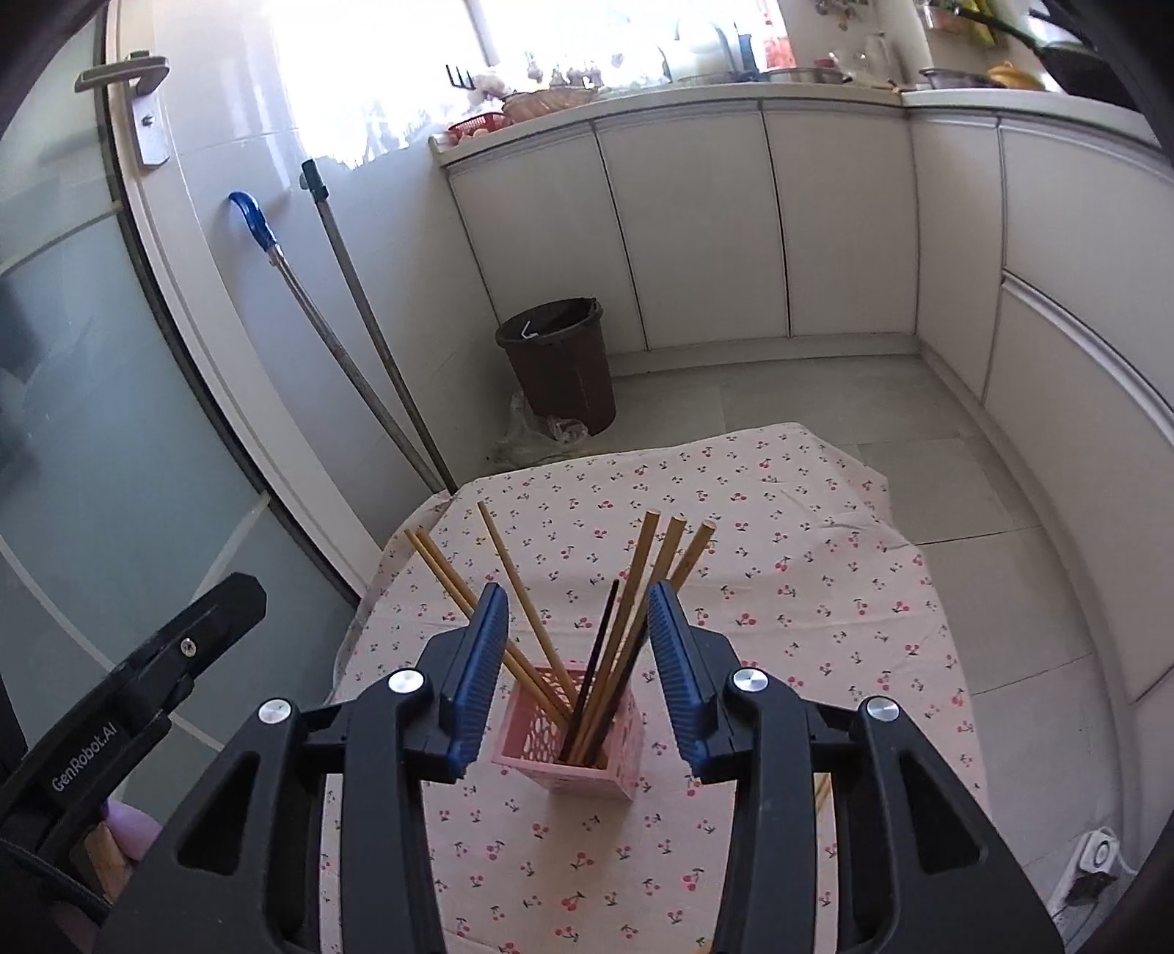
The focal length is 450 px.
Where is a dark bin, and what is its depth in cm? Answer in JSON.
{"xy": [552, 343], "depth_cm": 92.7}
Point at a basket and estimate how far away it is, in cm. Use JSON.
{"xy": [486, 120], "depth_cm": 89.3}
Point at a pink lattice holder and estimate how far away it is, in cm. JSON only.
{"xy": [527, 746], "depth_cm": 26.0}
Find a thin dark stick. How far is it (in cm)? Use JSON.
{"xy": [588, 674], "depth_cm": 25.1}
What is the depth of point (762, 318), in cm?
107.6
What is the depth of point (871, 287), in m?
0.929
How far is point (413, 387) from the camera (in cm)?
84.4
